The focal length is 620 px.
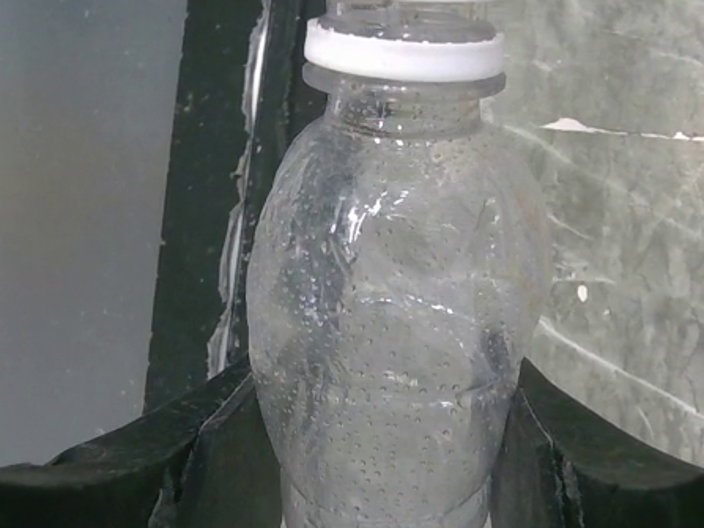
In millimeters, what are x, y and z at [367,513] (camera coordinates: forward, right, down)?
(101, 3, 41)

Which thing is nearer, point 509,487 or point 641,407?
point 509,487

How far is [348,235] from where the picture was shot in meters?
0.091

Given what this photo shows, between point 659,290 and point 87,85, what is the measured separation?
36.7 centimetres

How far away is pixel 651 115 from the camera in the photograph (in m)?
0.301

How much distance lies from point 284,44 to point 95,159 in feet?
0.477

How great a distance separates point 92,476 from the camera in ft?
0.218

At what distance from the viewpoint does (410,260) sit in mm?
90

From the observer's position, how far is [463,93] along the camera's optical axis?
0.088 m

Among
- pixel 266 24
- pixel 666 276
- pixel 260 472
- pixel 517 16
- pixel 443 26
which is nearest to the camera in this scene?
pixel 443 26

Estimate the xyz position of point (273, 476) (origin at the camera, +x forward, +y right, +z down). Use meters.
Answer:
(0.119, -0.015, 0.040)

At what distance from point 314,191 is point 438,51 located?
2.7 cm

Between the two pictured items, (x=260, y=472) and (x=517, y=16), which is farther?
(x=517, y=16)

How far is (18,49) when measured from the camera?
1.425ft

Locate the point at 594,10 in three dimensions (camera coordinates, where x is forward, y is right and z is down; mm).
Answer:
(311, 126, -132)

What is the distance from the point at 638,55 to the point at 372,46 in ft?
0.892

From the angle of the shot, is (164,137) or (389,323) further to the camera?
(164,137)

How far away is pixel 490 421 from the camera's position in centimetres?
9.7

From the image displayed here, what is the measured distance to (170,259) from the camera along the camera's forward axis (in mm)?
391

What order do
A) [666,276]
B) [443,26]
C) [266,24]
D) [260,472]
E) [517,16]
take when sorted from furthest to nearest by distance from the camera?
[266,24]
[517,16]
[666,276]
[260,472]
[443,26]

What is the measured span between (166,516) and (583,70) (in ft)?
1.010

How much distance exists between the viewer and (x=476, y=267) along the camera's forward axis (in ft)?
0.300

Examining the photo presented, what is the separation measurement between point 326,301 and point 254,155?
294mm
